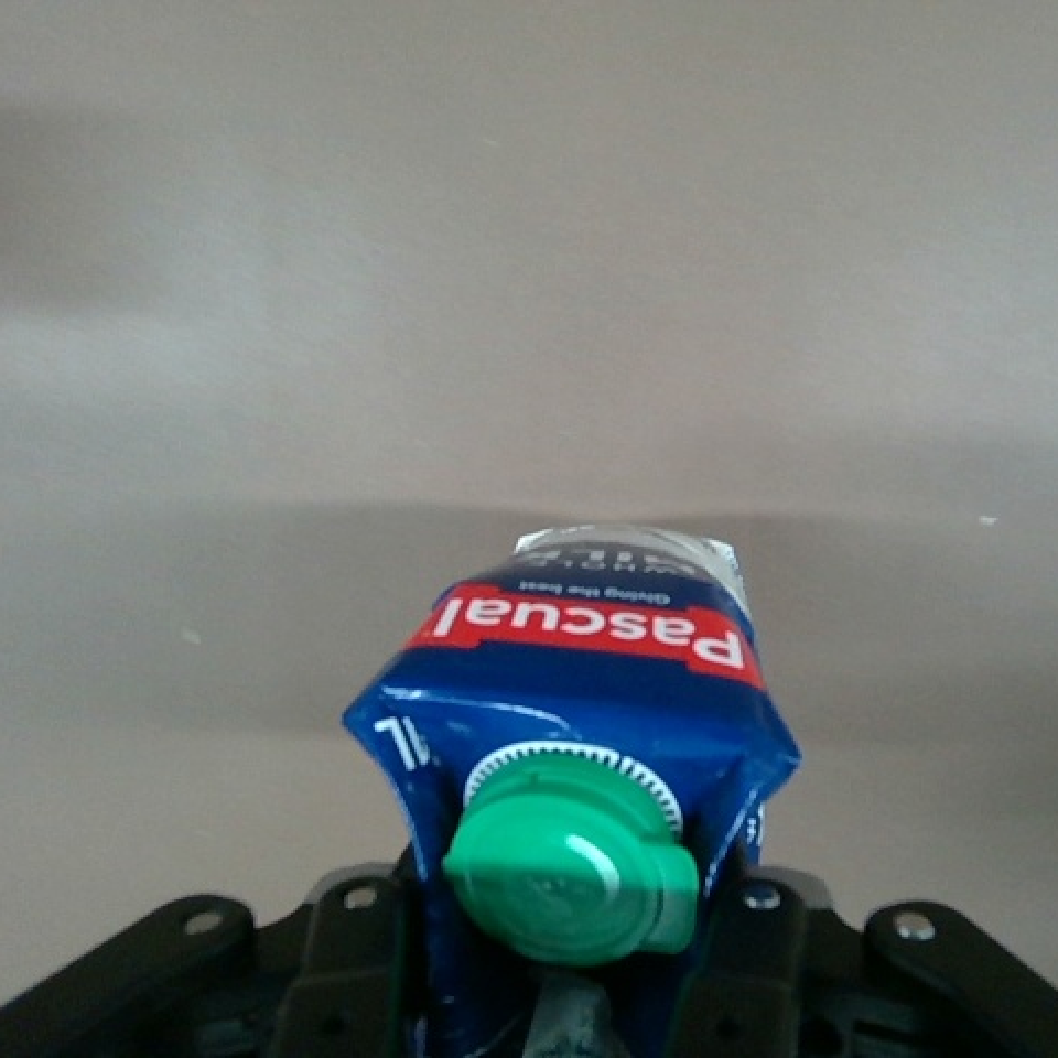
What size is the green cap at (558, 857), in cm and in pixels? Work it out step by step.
Actual size ≈ 3.2 cm
Edges: (465, 810), (692, 924)
Size in pixels = √((692 − 465)² + (924 − 810)²) = 254 px
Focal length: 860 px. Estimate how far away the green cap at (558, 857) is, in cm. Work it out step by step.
Depth = focal length × actual size ÷ size in pixels = 860 × 3.2 ÷ 254 = 10.8 cm
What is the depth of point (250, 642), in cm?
35.3
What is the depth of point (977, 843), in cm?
38.1
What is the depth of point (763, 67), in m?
0.324
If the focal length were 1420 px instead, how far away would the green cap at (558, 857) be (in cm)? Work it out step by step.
Depth = focal length × actual size ÷ size in pixels = 1420 × 3.2 ÷ 254 = 17.9 cm
